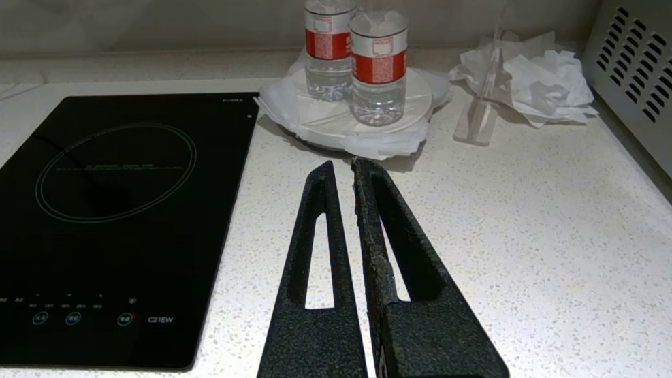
Which one is more distant from the lens: the point at (x=486, y=289) or the point at (x=148, y=63)?
the point at (x=148, y=63)
Less than 7.9 inches from the camera: is that where the point at (x=534, y=349) is?
nope
Which one is more distant from the lens: the point at (x=323, y=133) or the point at (x=99, y=45)?
the point at (x=99, y=45)
please estimate depth for the point at (x=549, y=84)
(Unit: inches)
roughly 22.6 inches
